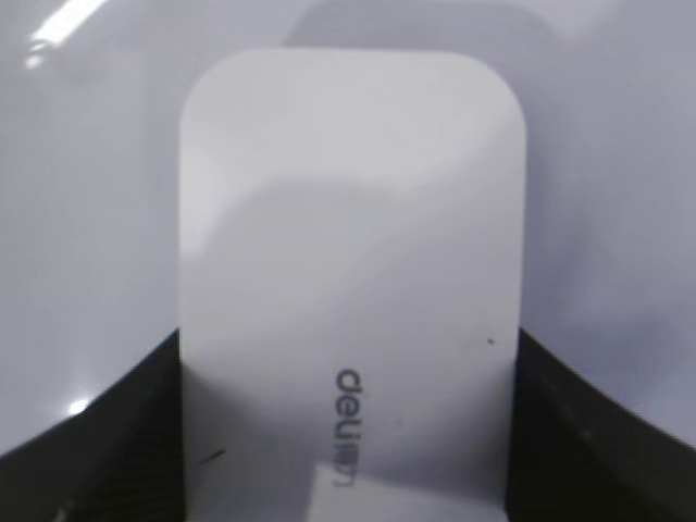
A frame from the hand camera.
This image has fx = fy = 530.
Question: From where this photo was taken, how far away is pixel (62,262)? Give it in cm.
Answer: 12.9cm

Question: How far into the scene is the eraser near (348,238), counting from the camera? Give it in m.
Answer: 0.094m

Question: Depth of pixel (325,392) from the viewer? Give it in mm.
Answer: 97mm

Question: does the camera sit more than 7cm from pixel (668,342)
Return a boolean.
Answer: true

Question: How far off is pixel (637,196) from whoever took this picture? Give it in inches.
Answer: 4.7in

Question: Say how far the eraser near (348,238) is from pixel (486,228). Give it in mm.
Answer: 25mm

